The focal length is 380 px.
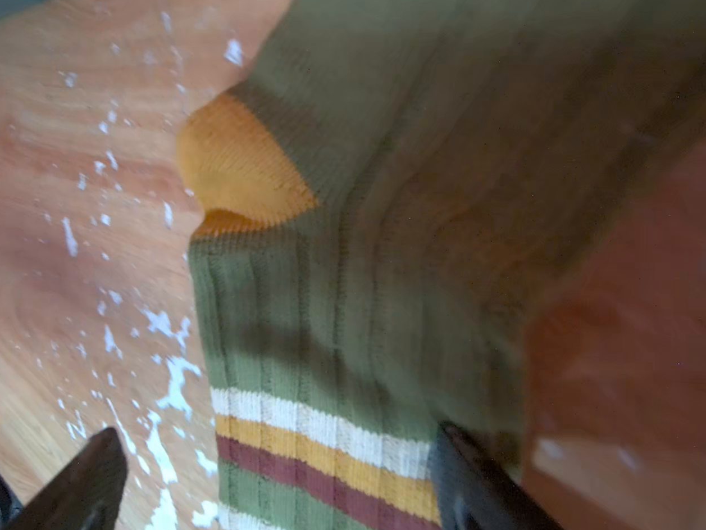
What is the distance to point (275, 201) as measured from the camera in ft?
0.35

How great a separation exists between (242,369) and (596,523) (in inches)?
3.63

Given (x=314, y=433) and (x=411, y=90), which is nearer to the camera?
(x=411, y=90)

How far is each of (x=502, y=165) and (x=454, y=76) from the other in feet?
0.07

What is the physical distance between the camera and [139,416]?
0.17 metres

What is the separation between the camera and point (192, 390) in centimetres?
15.2

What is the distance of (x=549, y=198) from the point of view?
8.7cm

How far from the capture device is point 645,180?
0.08 meters

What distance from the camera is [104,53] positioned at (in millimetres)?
136

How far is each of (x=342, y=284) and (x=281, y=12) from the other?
0.07 meters

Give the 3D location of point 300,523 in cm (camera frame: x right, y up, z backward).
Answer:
(-1.8, -7.7, -12.7)

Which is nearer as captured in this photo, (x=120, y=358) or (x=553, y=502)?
(x=553, y=502)

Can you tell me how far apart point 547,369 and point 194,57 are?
132mm

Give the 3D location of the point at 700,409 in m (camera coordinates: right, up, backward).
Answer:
(0.063, -0.024, -0.087)

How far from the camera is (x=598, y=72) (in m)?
0.08

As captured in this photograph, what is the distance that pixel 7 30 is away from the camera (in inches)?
6.52

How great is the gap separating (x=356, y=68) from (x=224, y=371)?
0.311ft

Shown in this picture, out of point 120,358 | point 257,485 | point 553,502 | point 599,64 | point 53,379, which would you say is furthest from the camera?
point 53,379

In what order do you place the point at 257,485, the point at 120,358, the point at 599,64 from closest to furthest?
the point at 599,64
the point at 257,485
the point at 120,358

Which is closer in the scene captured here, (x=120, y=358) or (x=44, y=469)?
(x=120, y=358)

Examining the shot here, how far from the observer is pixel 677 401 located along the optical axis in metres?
0.09

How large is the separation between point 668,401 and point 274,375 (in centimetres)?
8.9

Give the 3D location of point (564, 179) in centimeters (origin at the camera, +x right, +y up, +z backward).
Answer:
(4.2, 1.7, -8.6)
